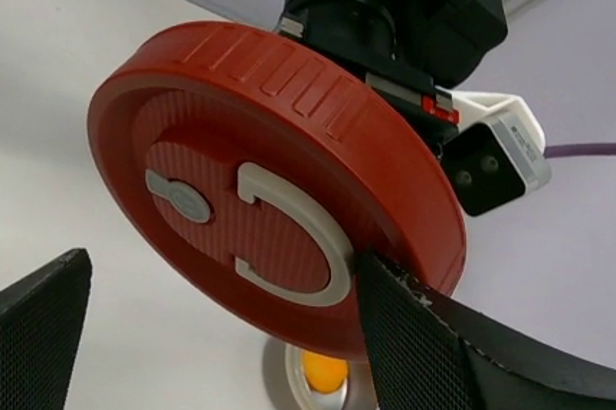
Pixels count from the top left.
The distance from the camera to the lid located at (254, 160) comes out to 14 cm.
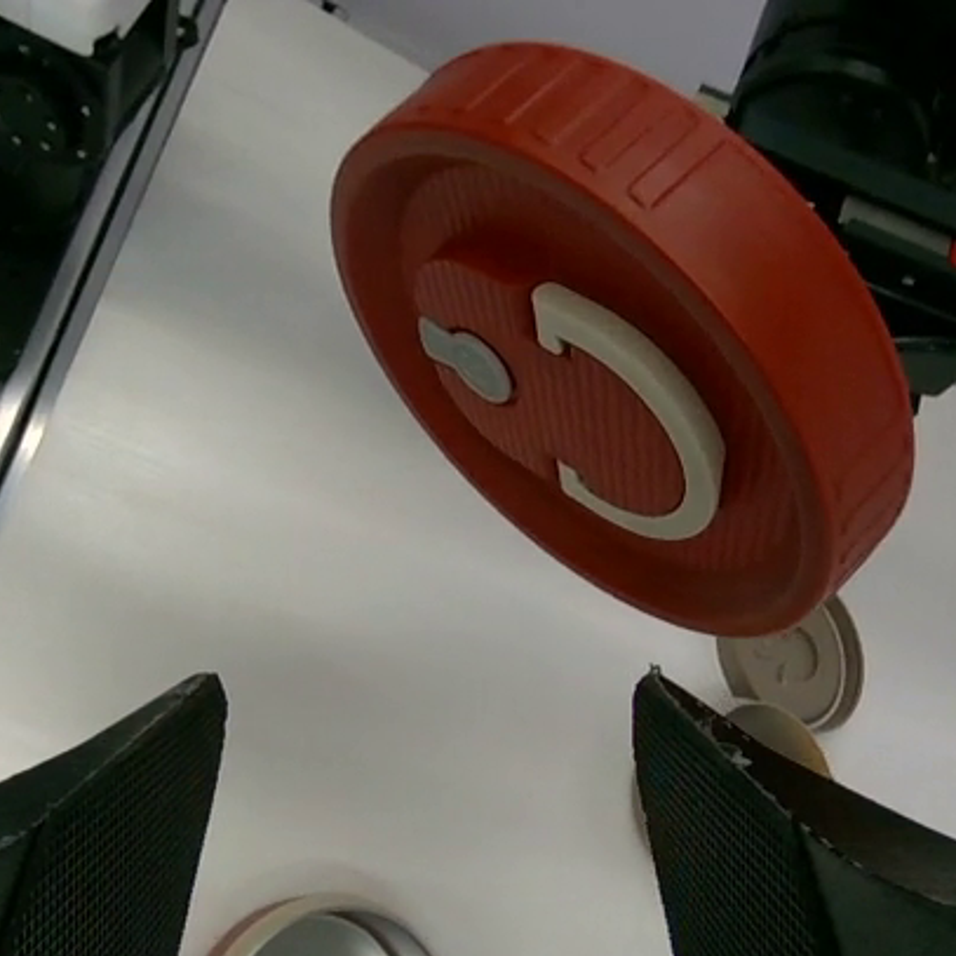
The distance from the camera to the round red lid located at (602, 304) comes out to 15 cm.
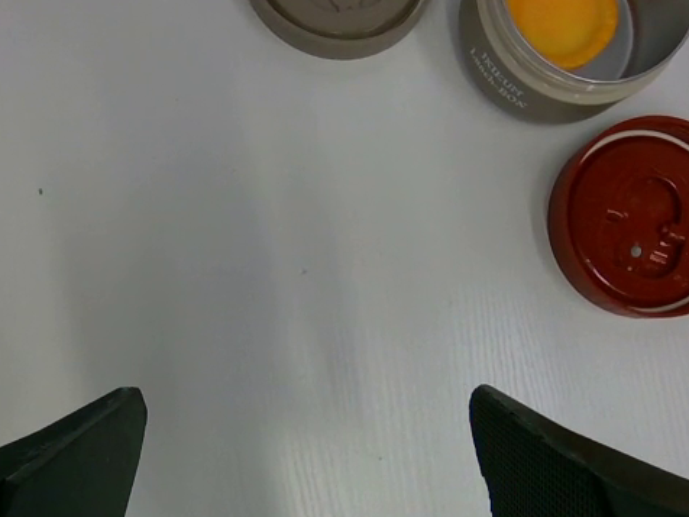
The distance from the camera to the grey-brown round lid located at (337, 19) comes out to 32 cm.
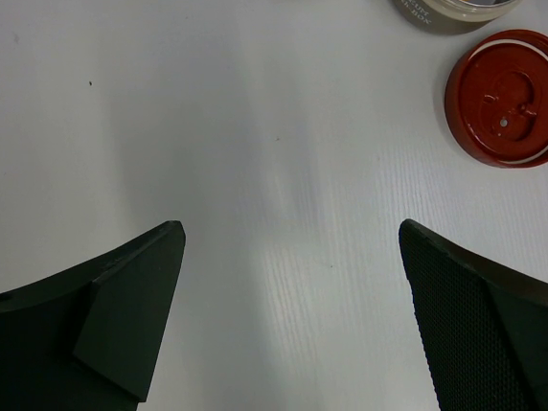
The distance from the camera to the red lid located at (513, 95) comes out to 32 cm.
